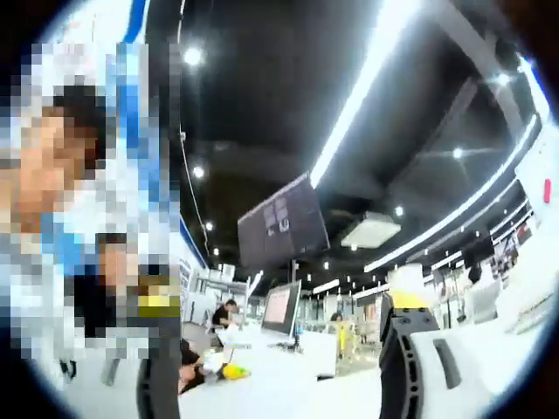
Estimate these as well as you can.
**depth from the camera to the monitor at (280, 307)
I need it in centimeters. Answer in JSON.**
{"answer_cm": 73}

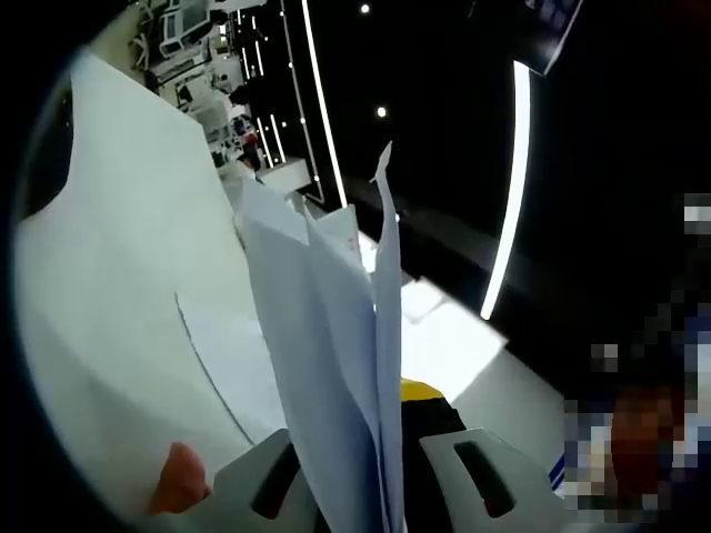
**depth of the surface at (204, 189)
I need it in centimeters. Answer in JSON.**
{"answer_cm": 38}

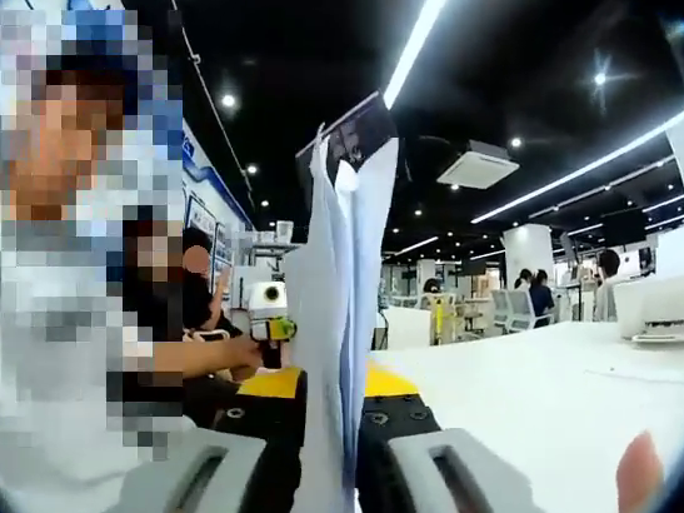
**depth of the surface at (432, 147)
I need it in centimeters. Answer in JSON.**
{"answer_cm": 315}

